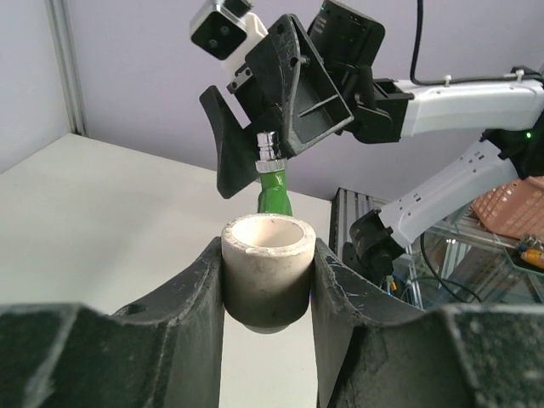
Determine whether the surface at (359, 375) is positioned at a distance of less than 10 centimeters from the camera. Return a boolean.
true
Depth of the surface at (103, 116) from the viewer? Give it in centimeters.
about 88.9 centimeters
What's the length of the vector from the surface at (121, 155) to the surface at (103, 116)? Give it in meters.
about 0.152 meters
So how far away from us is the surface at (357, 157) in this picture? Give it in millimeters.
about 835 millimeters
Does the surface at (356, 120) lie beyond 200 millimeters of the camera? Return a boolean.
true
